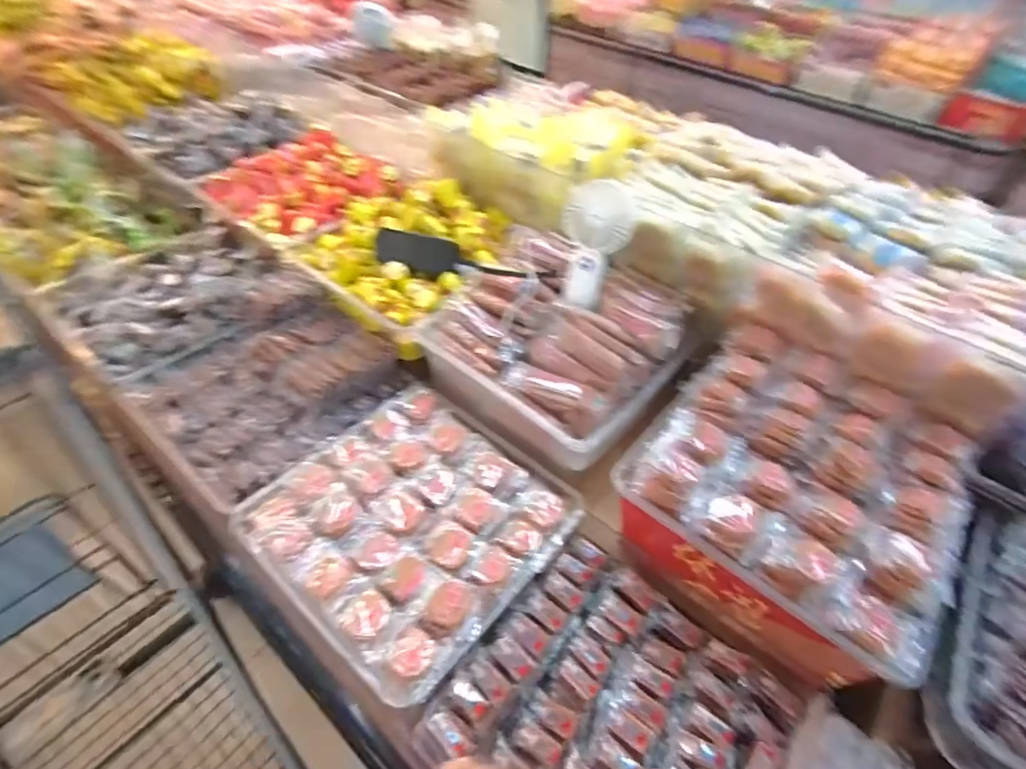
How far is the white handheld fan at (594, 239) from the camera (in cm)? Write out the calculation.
Edges: (592, 180), (590, 309)
True size ~ 17.2 cm
Size in the image = sqrt((592 - 590)**2 + (309 - 180)**2) = 129 px
Focal length ~ 540 px
Depth = focal length * true size / size in the image = 540 * 17.2 / 129 = 72.0 cm
